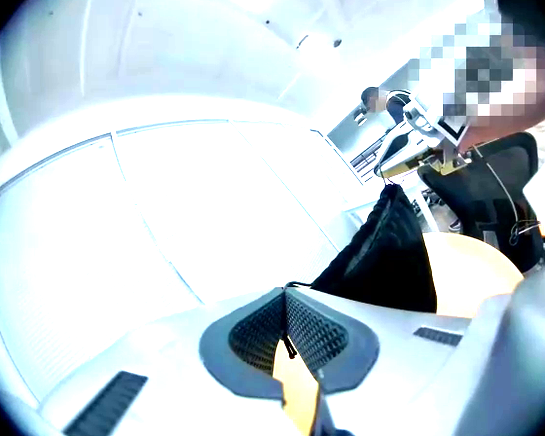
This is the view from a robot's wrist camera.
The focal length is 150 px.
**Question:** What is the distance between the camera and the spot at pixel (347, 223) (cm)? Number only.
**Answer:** 177.0

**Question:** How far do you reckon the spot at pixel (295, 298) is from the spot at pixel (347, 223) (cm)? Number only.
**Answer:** 193.3

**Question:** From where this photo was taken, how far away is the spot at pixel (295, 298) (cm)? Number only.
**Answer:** 9.3

